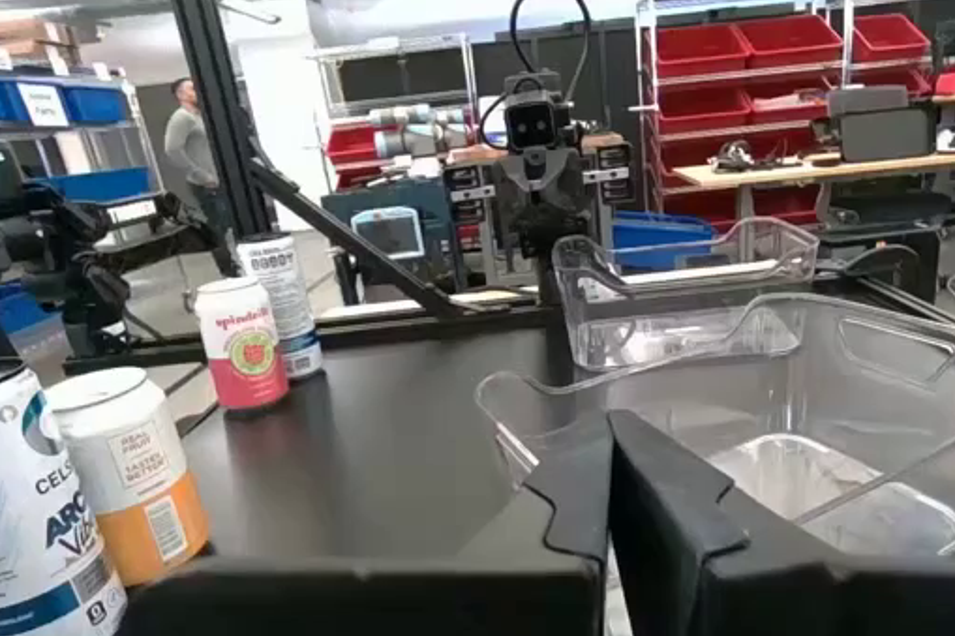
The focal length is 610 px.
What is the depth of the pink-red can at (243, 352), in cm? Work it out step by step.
Actual size ~ 12.9 cm
Opposite edges: (227, 280), (256, 408)
Apparent size = sqrt((256 - 227)**2 + (408 - 280)**2) = 131 px
Depth = focal length * actual size / apparent size = 610 * 12.9 / 131 = 60.1 cm
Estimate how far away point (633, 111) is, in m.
3.284
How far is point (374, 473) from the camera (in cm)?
47.6
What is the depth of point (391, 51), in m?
3.445
